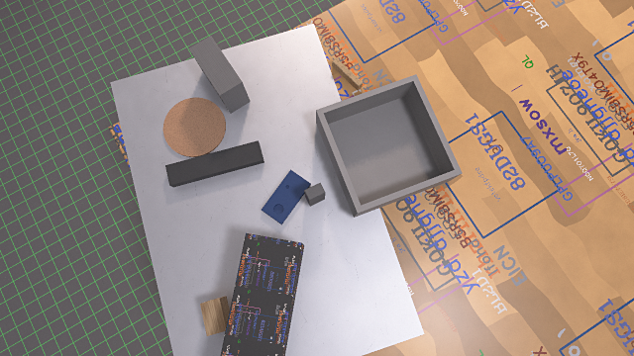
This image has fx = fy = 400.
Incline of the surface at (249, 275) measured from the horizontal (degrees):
0
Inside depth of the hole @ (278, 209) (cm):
0.5
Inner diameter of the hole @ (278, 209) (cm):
1.4
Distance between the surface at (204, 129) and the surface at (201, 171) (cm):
6.9
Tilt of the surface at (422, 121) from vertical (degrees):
1
